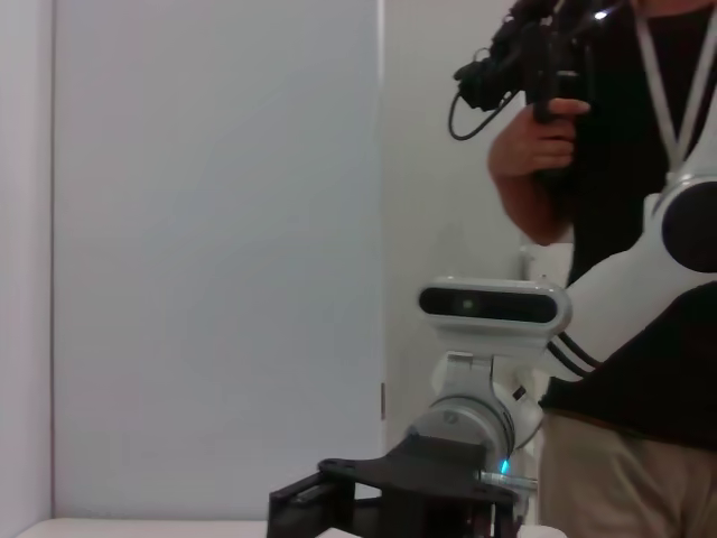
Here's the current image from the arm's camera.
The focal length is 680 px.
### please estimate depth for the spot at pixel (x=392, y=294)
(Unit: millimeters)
About 1596 millimeters from the camera.

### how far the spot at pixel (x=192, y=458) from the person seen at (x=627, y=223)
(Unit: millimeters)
About 567 millimeters, straight-line.

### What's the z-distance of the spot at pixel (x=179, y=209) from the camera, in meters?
Estimated at 0.783 meters.

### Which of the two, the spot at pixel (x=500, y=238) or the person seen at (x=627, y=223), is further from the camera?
I think the spot at pixel (x=500, y=238).

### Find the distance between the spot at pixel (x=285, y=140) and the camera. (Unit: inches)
Roughly 30.3 inches.

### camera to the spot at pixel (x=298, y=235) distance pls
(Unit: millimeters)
About 772 millimeters.

